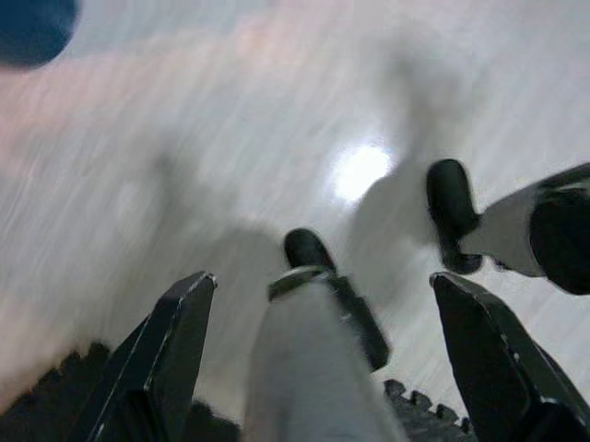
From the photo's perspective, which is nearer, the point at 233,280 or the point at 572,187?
the point at 572,187

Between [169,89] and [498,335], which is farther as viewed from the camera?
[169,89]

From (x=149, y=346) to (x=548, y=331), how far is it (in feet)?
2.431

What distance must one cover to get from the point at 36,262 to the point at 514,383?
0.736 meters

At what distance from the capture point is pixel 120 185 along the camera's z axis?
62.0cm

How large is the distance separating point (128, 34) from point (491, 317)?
0.689m

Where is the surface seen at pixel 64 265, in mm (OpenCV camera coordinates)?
(-390, 76, 623)

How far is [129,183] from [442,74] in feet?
1.770

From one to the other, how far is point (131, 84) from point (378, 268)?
0.508m

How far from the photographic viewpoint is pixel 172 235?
2.009 ft

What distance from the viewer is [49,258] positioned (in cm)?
62.8

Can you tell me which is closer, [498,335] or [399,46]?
[498,335]

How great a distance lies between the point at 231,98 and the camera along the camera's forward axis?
60.4 cm

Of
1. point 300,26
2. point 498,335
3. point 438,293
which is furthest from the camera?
point 300,26

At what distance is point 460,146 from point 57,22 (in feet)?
2.236

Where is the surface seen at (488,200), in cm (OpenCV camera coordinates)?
(31.9, -3.3, 62.9)

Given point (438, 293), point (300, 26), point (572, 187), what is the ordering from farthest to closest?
1. point (300, 26)
2. point (572, 187)
3. point (438, 293)

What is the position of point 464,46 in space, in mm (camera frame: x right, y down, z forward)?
(267, -280, 599)

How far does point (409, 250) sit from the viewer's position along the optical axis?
2.067ft

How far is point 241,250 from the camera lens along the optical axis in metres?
0.621

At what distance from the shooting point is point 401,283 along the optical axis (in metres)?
0.633

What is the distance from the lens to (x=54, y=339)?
2.068ft

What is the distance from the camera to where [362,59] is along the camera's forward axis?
59.9cm
